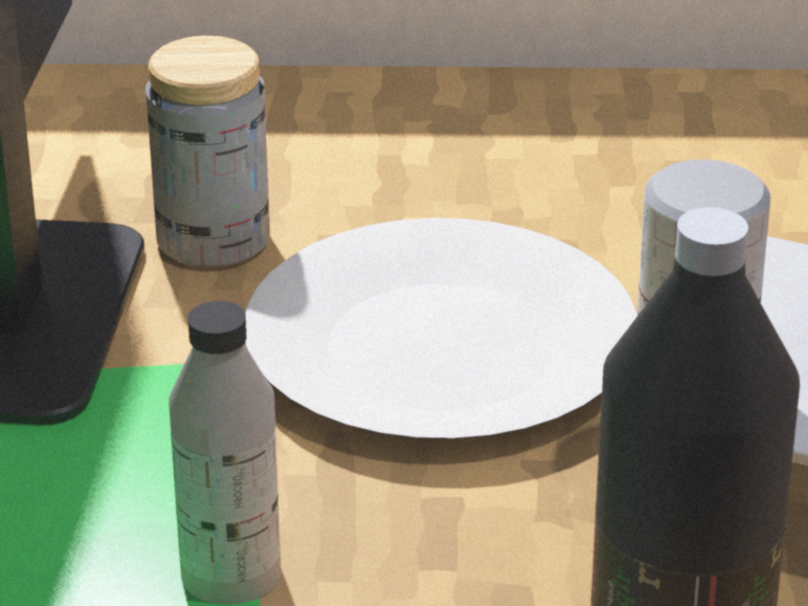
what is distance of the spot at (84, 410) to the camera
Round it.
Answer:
about 1.4m
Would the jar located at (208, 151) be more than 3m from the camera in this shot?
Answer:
nope
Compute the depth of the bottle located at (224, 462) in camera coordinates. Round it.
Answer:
about 1.2m
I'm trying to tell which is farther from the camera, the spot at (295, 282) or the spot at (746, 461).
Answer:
the spot at (295, 282)
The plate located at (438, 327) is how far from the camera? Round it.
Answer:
about 1.5m
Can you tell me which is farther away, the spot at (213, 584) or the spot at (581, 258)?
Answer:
the spot at (581, 258)
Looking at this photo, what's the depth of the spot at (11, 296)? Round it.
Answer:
about 1.5m
